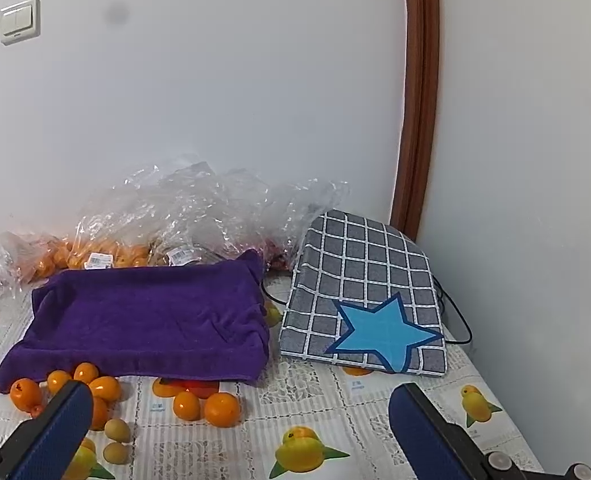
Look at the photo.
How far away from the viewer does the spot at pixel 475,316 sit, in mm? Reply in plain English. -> That's 591 millimeters.
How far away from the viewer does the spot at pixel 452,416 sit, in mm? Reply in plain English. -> That's 364 millimeters.
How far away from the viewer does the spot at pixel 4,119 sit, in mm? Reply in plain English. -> That's 504 millimeters.
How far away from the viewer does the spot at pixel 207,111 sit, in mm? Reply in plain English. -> That's 633 millimeters.
